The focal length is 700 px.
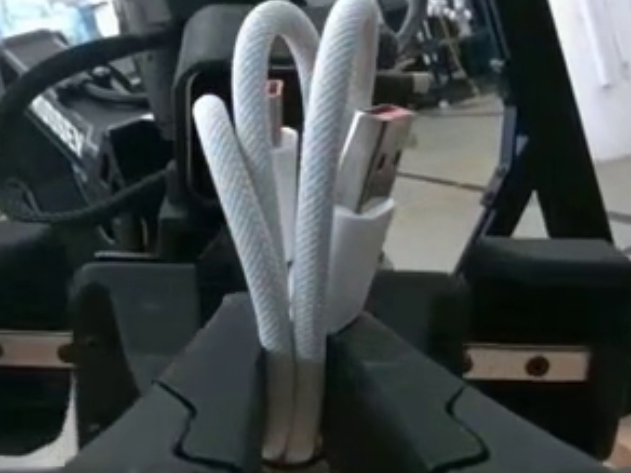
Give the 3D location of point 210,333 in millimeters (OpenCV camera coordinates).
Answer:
(-14, 12, 90)

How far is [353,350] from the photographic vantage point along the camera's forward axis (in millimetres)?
88

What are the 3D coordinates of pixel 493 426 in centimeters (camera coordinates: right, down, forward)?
(1.6, 1.8, 6.9)

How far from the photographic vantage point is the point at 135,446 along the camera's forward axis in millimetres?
61

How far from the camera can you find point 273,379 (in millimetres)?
93

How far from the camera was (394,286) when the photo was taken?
5.90 inches

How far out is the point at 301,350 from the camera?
0.093 m

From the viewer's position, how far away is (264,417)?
0.090 metres

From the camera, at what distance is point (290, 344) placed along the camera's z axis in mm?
93

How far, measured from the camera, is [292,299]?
93 mm

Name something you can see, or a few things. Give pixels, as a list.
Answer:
- bundled cable [297, 180]
